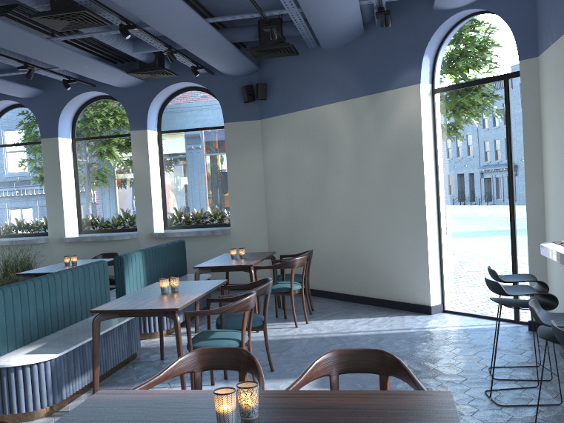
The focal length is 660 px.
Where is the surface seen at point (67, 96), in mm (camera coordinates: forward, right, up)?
(10871, -3592, 1920)

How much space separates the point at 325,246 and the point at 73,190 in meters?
4.83

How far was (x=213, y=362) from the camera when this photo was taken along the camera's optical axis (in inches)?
128

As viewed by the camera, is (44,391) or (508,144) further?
(508,144)

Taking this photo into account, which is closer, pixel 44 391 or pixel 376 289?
pixel 44 391

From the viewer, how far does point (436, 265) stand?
7.80m

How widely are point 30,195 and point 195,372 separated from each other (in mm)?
9348

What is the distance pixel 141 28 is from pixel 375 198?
349 cm

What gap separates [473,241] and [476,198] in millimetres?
483

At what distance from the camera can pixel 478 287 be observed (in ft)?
24.4

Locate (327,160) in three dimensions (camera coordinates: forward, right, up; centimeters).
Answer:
(908, 62, 70)

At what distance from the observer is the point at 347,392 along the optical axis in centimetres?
257

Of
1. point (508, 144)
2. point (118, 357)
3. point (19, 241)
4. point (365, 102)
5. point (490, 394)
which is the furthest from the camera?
point (19, 241)

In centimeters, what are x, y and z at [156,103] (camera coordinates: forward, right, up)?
(1085, -208, 179)

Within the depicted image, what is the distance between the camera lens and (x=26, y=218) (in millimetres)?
11624

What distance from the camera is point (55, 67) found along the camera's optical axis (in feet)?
30.3

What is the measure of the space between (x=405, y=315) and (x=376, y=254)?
38.7 inches

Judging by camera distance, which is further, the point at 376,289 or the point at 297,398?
the point at 376,289

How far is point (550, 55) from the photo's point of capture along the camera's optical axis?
5.97m

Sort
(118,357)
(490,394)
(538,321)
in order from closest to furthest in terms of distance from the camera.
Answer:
(538,321) → (490,394) → (118,357)

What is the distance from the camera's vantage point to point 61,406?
4.90m

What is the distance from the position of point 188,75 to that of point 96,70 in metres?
1.75

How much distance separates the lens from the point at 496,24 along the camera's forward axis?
7.03 m
